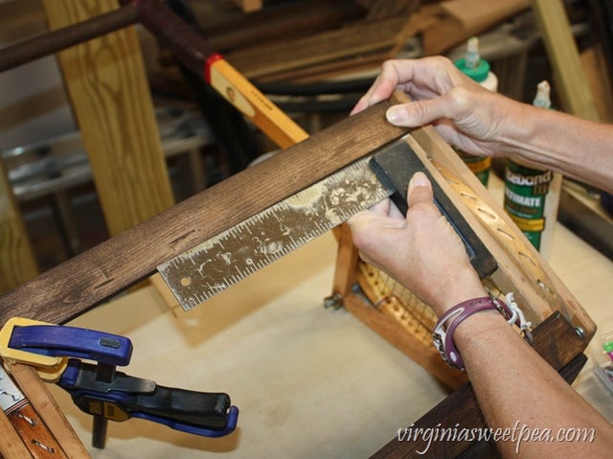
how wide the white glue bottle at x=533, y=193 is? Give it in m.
0.054

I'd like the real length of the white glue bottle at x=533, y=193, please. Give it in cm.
17.3

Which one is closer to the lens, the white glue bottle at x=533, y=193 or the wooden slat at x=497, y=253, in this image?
wooden slat

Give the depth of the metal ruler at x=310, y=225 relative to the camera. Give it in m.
0.921

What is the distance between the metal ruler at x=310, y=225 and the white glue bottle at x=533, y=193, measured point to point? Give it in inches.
10.9

